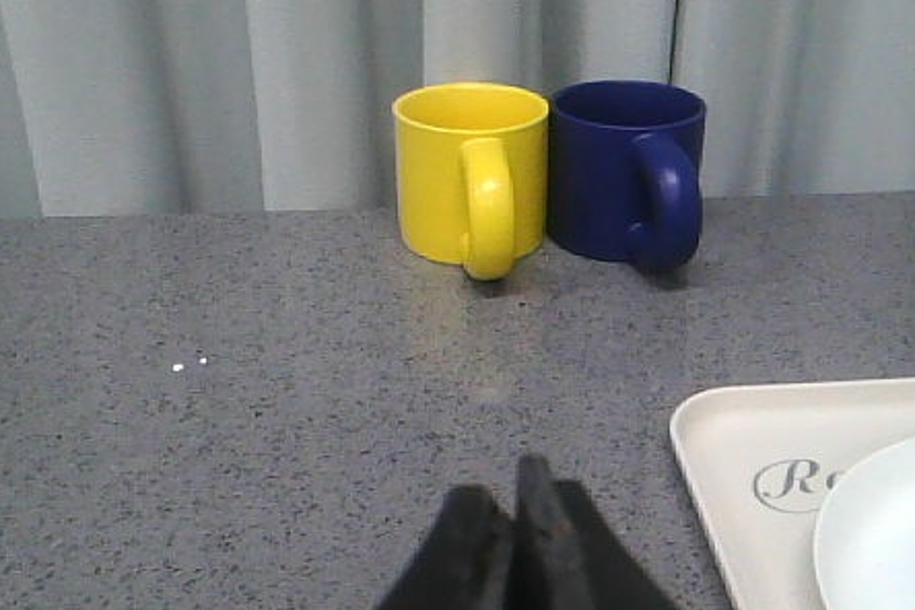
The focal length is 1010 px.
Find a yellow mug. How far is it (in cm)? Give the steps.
Position in the image: (470, 139)
Endpoints: (398, 181), (545, 181)
Size in the image = 545 - 398 = 147 px
Actual size ≈ 8.3 cm
Distance from the camera = focal length · actual size / size in the image = 1010 · 8.3 / 147 = 57.0 cm
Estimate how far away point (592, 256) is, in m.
0.586
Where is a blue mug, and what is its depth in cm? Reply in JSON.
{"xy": [625, 137], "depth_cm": 53.8}
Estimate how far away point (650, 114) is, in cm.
60.7
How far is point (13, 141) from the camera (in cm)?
63.7
